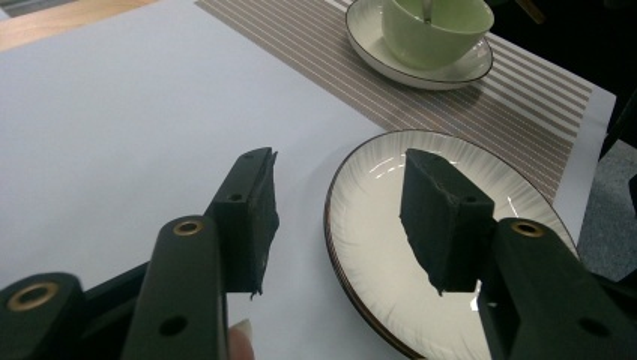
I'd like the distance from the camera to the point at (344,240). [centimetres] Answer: 21.9 centimetres
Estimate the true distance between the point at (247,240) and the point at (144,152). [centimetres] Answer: 22.0 centimetres
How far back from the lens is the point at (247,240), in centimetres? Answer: 7.8 centimetres
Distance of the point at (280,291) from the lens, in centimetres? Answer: 21.5 centimetres
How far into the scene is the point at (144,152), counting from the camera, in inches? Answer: 10.2 inches
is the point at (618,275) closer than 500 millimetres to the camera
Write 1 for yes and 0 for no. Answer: 0
